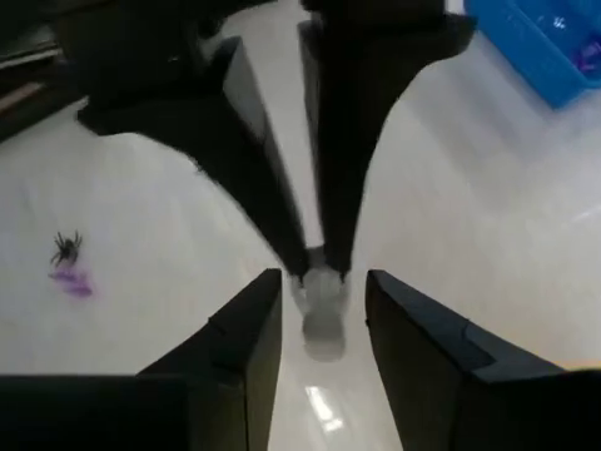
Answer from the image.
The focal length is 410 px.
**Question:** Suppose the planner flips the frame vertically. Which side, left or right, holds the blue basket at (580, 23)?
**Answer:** right

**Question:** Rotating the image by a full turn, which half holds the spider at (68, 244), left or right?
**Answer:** left

